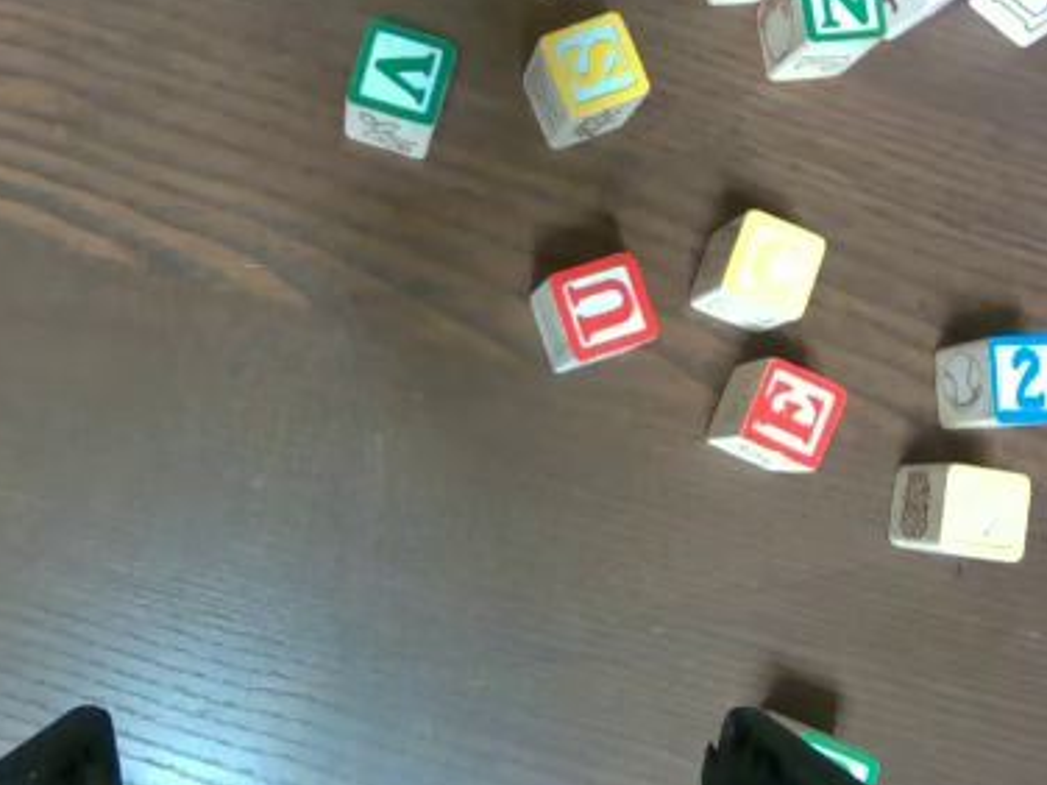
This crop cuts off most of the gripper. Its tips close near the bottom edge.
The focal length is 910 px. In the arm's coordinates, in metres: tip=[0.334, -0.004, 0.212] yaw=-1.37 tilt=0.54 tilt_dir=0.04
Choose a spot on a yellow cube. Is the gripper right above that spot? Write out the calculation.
Yellow cube: pixel (962, 508)
Going straight down, the gripper lands at: (342, 586)
Error right in the picture: about 0.206 m
Error up in the picture: about 0.029 m
Picture right, in the arm's axes = (cos(yaw), sin(yaw)) = (cos(-1.37), sin(-1.37)) = (0.199, -0.980)
Picture up, in the arm's axes = (-sin(yaw), cos(yaw)) = (0.980, 0.199)
Move = error right * picture right + error up * picture up = 0.206 * (0.199, -0.980) + 0.029 * (0.980, 0.199) = (0.069, -0.196) m
Target = tip + move = (0.334, -0.004) + (0.069, -0.196) = (0.403, -0.200) m
Length of the move = sqrt(0.069^2 + (-0.196)^2) = 0.208 m
Lined up (within 0.02 m)? 0.208 >= 0.02, so no
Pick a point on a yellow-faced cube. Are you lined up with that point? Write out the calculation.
Yellow-faced cube: pixel (583, 76)
Going straight down, the gripper lands at: (342, 586)
Error right in the picture: about 0.075 m
Error up in the picture: about 0.170 m
Picture right, in the arm's axes = (cos(yaw), sin(yaw)) = (cos(-1.37), sin(-1.37)) = (0.199, -0.980)
Picture up, in the arm's axes = (-sin(yaw), cos(yaw)) = (0.980, 0.199)
Move = error right * picture right + error up * picture up = 0.075 * (0.199, -0.980) + 0.170 * (0.980, 0.199) = (0.182, -0.040) m
Target = tip + move = (0.334, -0.004) + (0.182, -0.040) = (0.516, -0.044) m
Length of the move = sqrt(0.182^2 + (-0.040)^2) = 0.186 m
Lined up (within 0.02 m)? 0.186 >= 0.02, so no
